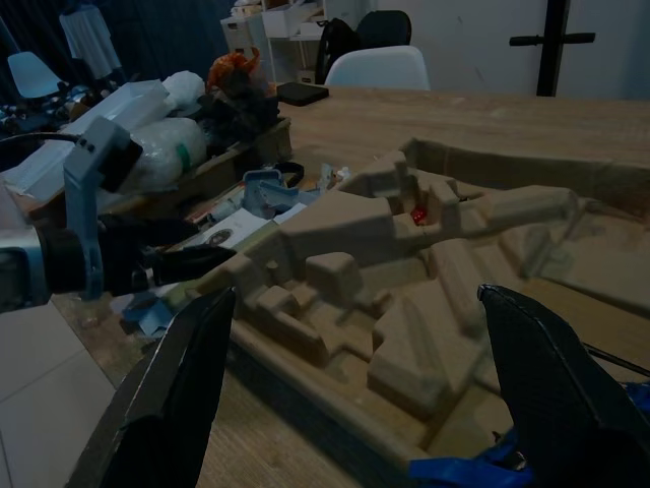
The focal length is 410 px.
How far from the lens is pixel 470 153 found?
0.38m

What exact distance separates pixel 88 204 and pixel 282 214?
0.627 ft

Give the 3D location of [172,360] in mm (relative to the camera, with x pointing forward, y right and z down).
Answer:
(72, -27, 21)

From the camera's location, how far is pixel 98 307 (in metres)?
0.37

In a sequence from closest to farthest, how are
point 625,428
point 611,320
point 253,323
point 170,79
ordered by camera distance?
1. point 625,428
2. point 611,320
3. point 253,323
4. point 170,79

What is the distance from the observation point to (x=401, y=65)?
911mm

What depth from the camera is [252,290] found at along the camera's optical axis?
305mm

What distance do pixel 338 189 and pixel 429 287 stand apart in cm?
14.2

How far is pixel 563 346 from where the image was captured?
0.07 metres

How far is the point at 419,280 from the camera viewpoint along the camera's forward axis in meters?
0.30

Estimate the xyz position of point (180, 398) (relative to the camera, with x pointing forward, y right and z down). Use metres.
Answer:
(0.067, -0.024, 0.026)

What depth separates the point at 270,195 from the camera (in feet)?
1.47

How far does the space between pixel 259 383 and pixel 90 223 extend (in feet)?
0.52

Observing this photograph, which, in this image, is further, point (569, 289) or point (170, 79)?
point (170, 79)

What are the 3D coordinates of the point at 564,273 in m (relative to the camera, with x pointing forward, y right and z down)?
(0.274, 0.160, 0.024)

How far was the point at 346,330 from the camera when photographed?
0.27 m

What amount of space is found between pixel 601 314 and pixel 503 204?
110 mm

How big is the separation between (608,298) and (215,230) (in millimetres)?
325

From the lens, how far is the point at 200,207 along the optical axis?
19.63 inches

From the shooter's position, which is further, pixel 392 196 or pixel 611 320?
pixel 392 196

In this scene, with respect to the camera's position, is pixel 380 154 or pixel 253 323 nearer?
pixel 253 323

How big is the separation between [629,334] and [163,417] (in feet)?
0.84

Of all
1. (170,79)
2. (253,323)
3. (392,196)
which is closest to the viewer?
(253,323)
